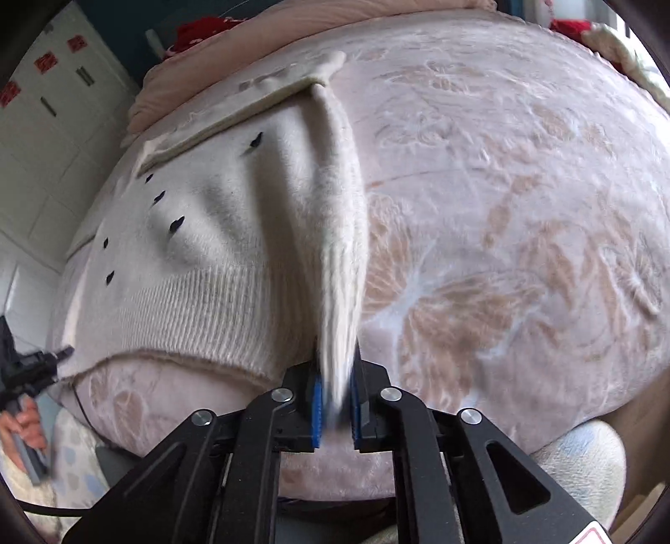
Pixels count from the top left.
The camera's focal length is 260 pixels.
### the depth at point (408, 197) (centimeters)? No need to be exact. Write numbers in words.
Fourteen centimetres

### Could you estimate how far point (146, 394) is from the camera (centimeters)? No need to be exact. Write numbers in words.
Fourteen centimetres

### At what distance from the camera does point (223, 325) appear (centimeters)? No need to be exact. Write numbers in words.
Fourteen centimetres

